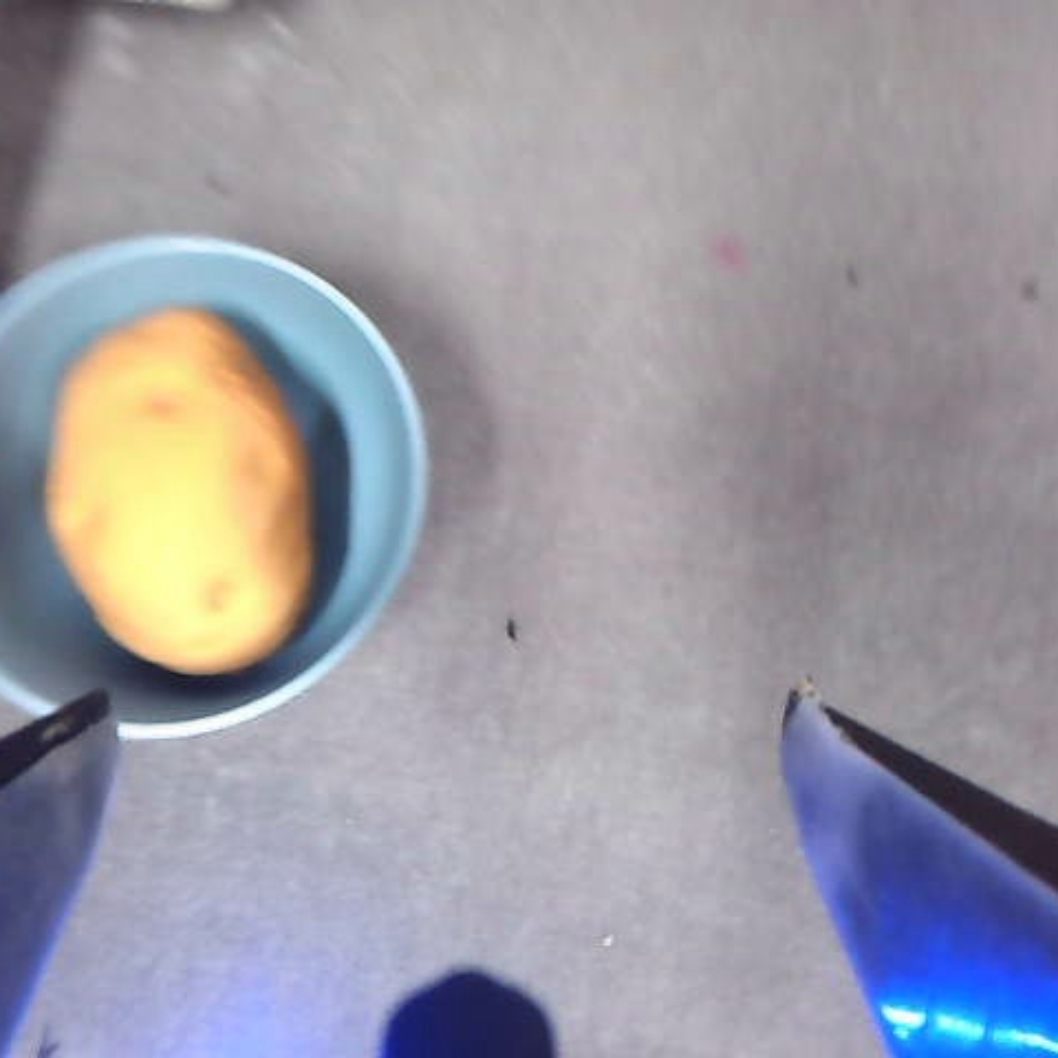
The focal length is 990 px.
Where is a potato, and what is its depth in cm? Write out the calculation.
Location: (177, 468)
Edge pixels: (108, 332), (255, 663)
Size in pixels = sqrt((255 - 108)^2 + (663 - 332)^2) = 362 px
Physical size: about 9.2 cm
Distance = focal length * physical size / size in pixels = 990 * 9.2 / 362 = 25.2 cm
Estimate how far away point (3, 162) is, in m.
0.312
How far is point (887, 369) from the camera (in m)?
0.293
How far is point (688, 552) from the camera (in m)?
0.284
